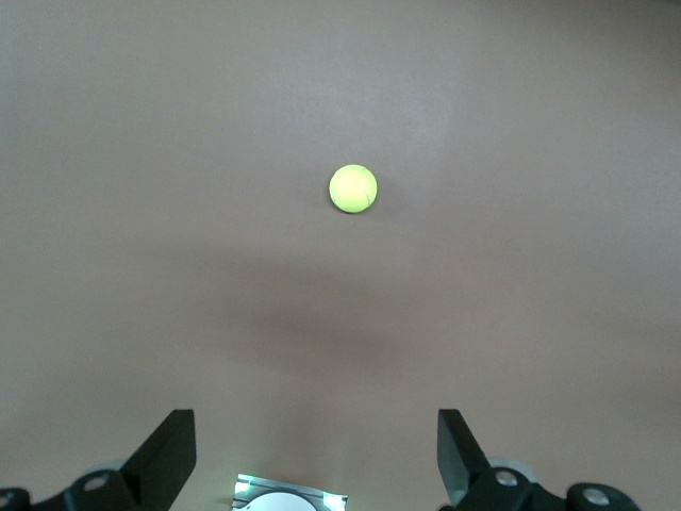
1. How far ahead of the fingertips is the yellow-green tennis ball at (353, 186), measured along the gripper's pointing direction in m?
0.404 meters
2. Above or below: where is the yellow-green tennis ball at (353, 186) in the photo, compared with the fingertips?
above
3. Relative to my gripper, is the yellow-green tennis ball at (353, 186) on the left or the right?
right
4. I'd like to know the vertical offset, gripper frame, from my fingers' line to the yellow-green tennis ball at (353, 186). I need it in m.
0.126 meters up
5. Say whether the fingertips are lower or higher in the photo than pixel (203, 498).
higher
